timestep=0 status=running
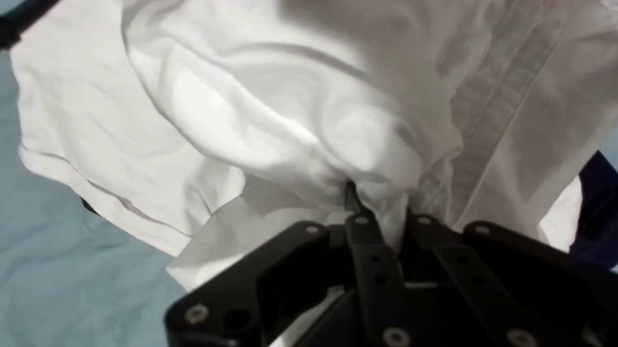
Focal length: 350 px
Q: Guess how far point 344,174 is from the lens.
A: 15.1 cm.
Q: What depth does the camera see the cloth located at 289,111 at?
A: 15.4 cm.
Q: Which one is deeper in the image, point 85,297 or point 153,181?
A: Point 85,297.
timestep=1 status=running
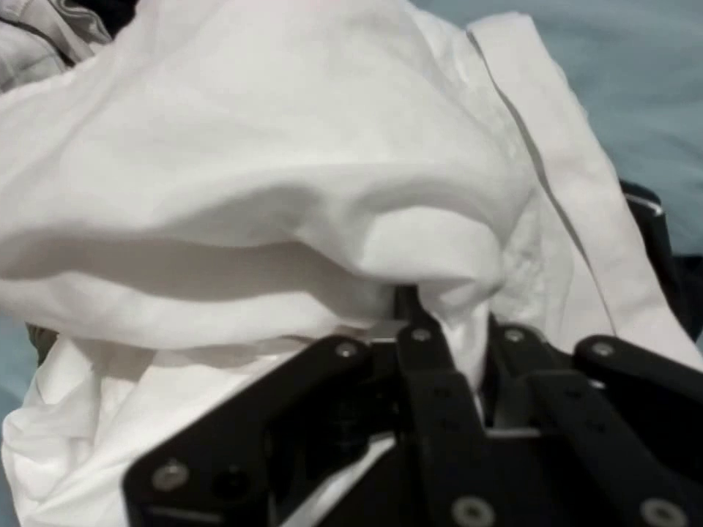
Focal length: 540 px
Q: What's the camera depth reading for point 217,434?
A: 9.3 cm.
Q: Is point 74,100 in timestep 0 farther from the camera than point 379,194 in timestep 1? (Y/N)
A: Y.
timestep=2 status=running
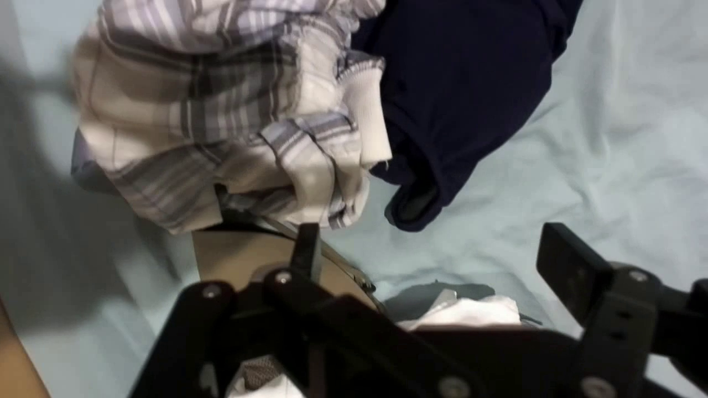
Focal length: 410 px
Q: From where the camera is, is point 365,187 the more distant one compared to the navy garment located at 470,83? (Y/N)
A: Y.
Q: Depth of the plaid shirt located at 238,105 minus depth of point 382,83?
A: -6.6 cm.
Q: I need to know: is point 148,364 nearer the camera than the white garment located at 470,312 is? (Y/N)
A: Y.
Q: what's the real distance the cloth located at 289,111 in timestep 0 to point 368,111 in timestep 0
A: 3.5 cm.
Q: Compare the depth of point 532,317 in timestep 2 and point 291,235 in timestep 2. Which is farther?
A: Point 532,317 in timestep 2.
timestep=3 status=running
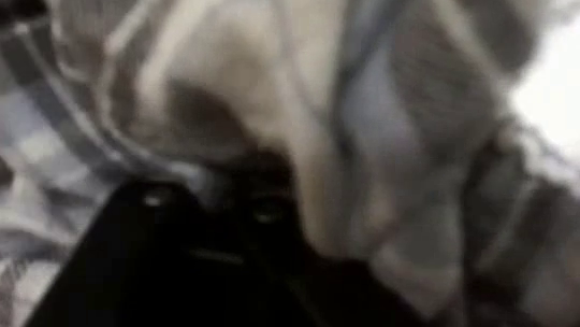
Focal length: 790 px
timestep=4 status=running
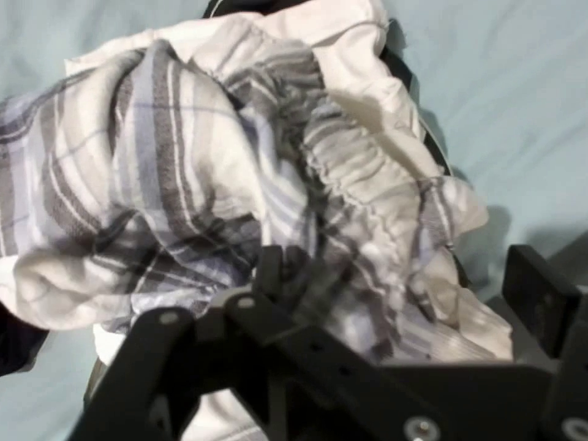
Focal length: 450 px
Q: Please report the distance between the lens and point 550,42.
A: 35.0 cm.
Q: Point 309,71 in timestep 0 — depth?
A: 14.5 cm.
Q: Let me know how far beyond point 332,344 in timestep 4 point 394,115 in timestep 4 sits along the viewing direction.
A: 20.4 cm.
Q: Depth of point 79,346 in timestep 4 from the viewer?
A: 47.0 cm.
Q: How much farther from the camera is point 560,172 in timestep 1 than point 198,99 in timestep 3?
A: 15.5 cm.
